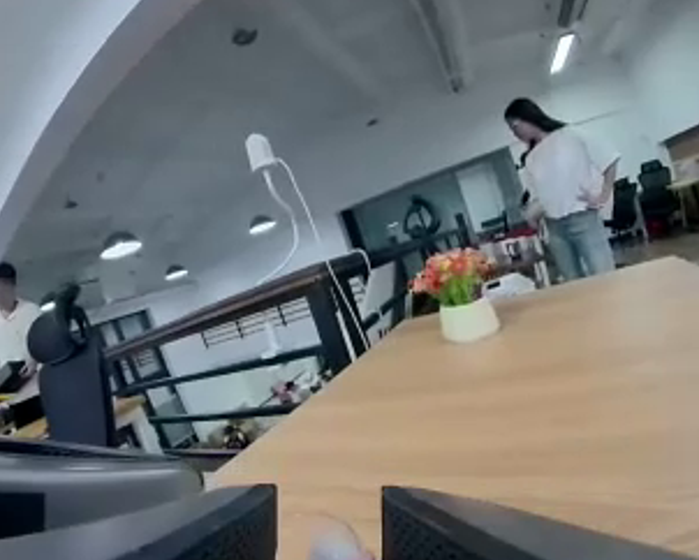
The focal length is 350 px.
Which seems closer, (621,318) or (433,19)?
(621,318)

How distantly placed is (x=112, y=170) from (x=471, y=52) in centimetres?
477.0

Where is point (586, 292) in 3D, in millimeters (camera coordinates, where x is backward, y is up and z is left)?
(-703, -21, -528)

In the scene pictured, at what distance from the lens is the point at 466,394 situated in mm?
449

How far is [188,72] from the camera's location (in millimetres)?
2905

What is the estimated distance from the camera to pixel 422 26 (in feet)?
11.381

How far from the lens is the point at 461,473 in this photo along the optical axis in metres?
0.288

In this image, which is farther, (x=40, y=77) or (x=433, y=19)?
(x=433, y=19)

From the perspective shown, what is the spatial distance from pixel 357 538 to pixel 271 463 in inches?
8.31

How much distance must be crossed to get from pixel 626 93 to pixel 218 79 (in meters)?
5.312

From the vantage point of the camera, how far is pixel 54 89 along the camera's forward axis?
1236 millimetres

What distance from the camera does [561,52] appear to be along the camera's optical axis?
354.4 cm

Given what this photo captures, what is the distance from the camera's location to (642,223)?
13.681 feet

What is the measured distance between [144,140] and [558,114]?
5.465 metres

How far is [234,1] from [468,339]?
3.126 m

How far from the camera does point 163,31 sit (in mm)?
1123

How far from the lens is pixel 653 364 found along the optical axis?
0.330 meters

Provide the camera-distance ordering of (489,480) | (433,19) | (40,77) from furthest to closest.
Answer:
(433,19) → (40,77) → (489,480)

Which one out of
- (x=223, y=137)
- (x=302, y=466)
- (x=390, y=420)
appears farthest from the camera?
(x=223, y=137)

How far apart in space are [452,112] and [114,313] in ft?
19.696

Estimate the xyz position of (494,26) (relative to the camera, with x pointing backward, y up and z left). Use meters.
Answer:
(-3.679, 3.111, -1.776)

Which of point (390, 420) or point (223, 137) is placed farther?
point (223, 137)

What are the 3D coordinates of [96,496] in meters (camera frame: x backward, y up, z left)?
(-0.081, -0.066, 0.078)
